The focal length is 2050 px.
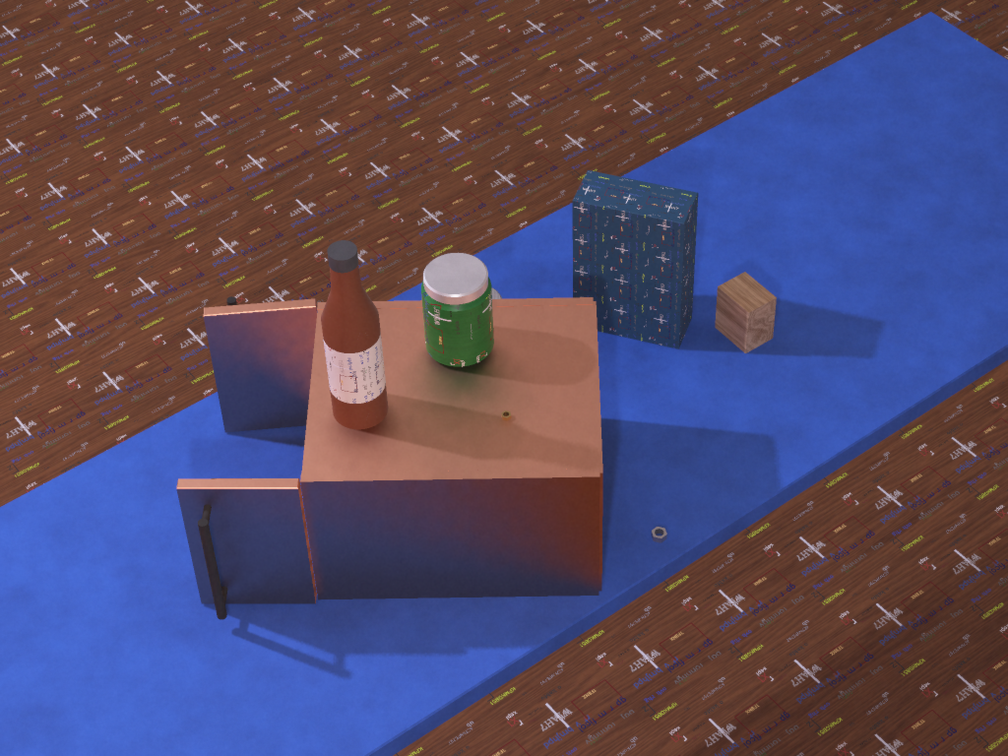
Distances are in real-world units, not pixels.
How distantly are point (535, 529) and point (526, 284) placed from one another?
520 millimetres

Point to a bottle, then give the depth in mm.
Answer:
[352,344], 2098 mm

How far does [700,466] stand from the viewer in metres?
2.404

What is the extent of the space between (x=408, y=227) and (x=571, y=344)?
166.3 cm

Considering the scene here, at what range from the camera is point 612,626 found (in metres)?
3.222

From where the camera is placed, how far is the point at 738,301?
8.189ft

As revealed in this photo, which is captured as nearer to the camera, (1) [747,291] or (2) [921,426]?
(1) [747,291]

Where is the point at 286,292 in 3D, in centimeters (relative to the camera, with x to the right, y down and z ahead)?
(-40.1, -15.7, 377.9)

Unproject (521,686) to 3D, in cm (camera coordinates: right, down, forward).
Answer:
(2.6, 47.4, 314.6)

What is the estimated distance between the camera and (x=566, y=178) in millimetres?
3983

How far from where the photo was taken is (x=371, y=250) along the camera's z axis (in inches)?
151.73

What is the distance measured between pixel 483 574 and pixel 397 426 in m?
0.196

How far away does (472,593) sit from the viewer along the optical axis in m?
2.272

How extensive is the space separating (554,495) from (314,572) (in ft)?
0.956

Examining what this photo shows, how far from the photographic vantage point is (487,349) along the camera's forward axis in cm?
224.8

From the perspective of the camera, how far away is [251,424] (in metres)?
2.454

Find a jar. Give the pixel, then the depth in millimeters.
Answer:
(458, 309), 2183 millimeters

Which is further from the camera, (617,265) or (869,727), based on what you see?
(869,727)

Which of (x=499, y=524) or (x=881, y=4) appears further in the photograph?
(x=881, y=4)
